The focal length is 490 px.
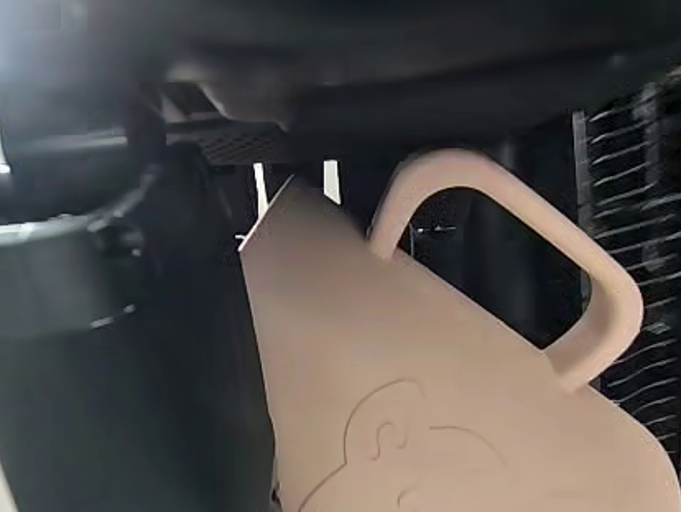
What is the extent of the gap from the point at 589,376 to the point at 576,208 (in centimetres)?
33.9

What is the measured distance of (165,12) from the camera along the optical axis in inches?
1.82

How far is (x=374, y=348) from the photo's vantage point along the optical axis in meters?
0.089

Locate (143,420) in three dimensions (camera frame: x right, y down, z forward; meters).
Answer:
(-0.021, 0.018, 0.050)

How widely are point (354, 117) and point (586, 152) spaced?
0.394m

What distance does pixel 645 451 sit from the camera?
10.7 centimetres

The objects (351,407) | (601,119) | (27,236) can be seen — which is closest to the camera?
(27,236)

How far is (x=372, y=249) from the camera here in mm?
95

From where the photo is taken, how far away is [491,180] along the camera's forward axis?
92 millimetres

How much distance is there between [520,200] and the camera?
9.6 cm

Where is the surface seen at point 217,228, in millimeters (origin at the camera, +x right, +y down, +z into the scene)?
(-16, -4, 65)

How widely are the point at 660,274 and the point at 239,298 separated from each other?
465 millimetres

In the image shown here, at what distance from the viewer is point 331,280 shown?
9.1 cm

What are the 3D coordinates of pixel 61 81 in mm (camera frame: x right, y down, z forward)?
(-30, -18, 51)

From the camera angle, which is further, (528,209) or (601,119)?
(601,119)

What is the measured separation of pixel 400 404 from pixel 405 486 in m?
0.017

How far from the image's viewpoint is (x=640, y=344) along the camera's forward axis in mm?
449

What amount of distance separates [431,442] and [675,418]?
19.33 inches

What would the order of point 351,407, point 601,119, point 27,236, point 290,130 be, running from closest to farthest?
point 27,236
point 290,130
point 351,407
point 601,119

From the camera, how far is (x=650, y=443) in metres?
0.108

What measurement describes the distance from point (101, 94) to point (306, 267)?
48 mm

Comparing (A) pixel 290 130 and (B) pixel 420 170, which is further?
(B) pixel 420 170

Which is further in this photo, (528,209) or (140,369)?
(528,209)
